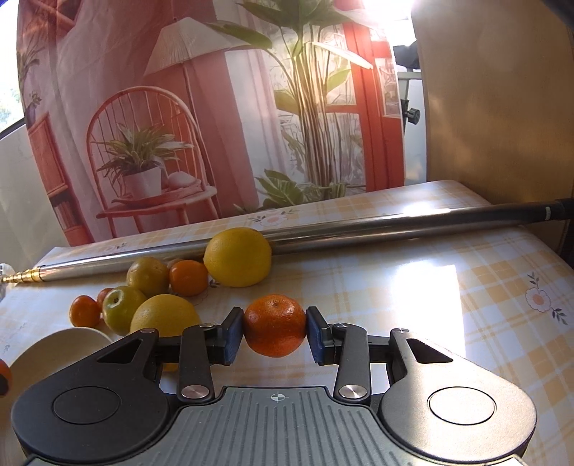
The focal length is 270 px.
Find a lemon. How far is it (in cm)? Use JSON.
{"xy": [238, 254], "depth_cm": 22.7}
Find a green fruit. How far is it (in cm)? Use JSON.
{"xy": [122, 301], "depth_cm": 20.2}
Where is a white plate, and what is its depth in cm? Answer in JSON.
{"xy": [62, 348], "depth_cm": 18.7}
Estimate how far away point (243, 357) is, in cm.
18.2
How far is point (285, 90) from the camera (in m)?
0.54
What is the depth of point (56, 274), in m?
0.34
